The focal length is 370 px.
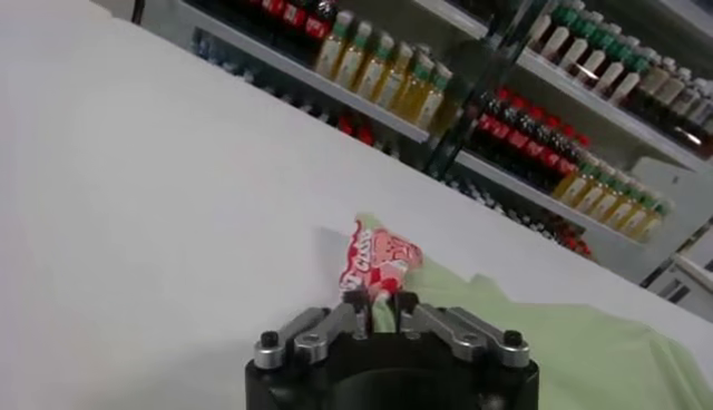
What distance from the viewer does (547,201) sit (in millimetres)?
1317

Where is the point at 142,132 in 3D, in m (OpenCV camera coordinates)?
(-0.183, -0.064, 0.305)

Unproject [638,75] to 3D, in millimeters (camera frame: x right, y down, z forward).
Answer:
(915, -437, 1187)

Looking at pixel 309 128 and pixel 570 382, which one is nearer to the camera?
pixel 570 382

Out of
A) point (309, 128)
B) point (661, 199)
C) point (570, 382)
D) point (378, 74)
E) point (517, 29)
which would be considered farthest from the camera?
point (661, 199)

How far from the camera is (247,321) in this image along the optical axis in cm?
21.7

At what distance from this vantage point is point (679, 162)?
4.279ft

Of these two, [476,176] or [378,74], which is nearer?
[378,74]

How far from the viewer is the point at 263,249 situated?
267 millimetres

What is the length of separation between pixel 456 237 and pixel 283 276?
0.24 metres

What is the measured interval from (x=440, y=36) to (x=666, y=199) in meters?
1.04

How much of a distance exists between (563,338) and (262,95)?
443mm

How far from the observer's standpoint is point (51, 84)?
0.30 meters

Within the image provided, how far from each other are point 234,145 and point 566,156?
4.143 ft

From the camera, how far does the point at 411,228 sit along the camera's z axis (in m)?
0.39

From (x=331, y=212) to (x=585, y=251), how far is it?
4.715ft

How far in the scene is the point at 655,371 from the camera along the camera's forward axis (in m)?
0.38

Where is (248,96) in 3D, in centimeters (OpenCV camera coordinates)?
(-13.9, -14.1, 45.8)

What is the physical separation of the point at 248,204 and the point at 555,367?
11.39 inches

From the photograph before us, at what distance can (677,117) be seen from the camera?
124.7cm

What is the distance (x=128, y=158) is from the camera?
273 millimetres

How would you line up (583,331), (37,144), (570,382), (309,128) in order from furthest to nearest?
(309,128) > (583,331) > (570,382) > (37,144)
